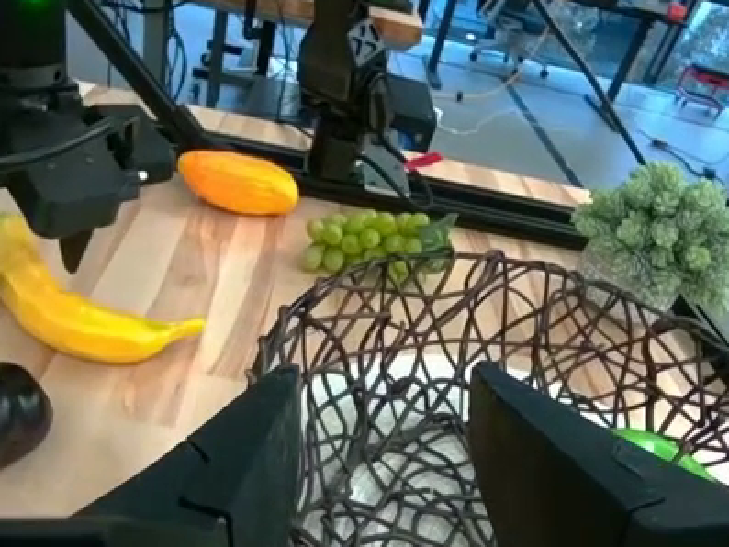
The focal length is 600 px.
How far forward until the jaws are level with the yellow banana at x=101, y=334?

249 mm

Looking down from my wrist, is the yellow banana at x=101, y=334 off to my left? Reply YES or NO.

YES

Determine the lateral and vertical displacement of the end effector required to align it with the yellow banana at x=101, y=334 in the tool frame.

162 mm to the left, 100 mm down

